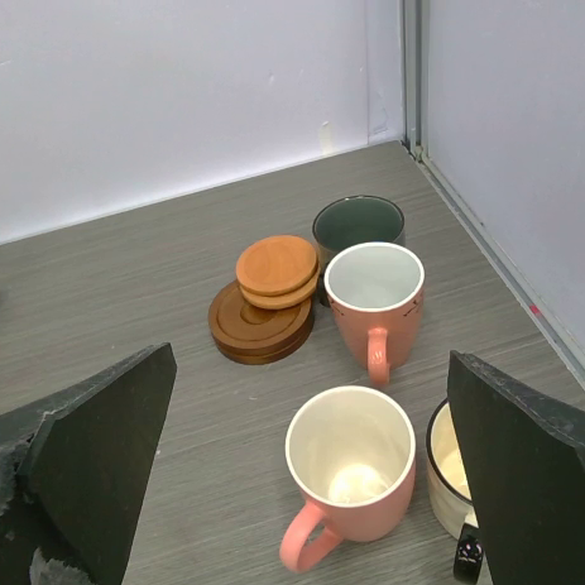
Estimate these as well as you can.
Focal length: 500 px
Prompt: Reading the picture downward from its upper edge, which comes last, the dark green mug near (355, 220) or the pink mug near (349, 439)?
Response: The pink mug.

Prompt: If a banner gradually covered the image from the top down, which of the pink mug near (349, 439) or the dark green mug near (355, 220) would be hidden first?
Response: The dark green mug.

